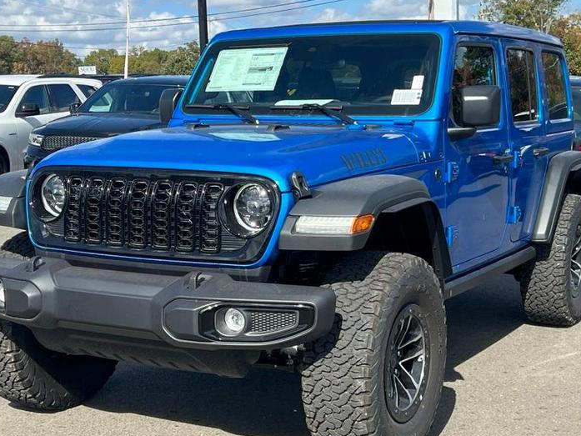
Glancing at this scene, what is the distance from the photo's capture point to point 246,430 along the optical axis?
4.57 m

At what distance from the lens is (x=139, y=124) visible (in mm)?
11189

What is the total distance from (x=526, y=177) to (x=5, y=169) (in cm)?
930

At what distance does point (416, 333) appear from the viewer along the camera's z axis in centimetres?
422

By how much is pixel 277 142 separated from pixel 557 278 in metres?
2.80

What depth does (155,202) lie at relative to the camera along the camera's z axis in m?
3.92

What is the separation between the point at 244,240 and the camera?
12.4 ft

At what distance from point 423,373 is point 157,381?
5.71 feet

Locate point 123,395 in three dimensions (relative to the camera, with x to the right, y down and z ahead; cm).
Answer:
(-90, 96, 510)

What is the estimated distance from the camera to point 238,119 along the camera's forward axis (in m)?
5.12

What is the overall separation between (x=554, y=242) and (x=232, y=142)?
291 cm

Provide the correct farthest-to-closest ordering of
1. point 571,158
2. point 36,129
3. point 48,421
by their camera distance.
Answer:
point 36,129 > point 571,158 > point 48,421

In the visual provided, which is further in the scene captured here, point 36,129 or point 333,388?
point 36,129

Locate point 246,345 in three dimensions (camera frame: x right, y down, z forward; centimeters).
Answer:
(-17, 48, 359)

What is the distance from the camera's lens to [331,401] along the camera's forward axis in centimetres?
376

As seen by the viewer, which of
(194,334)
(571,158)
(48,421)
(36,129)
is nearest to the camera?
(194,334)

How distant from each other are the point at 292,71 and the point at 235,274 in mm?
1741

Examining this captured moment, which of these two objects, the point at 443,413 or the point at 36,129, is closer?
the point at 443,413

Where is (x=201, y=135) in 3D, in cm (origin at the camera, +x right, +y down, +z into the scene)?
(-41, -38, 441)

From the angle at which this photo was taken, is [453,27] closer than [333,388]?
No

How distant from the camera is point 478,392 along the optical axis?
5.15 m

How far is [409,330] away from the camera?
13.8ft

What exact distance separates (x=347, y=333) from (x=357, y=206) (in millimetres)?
510
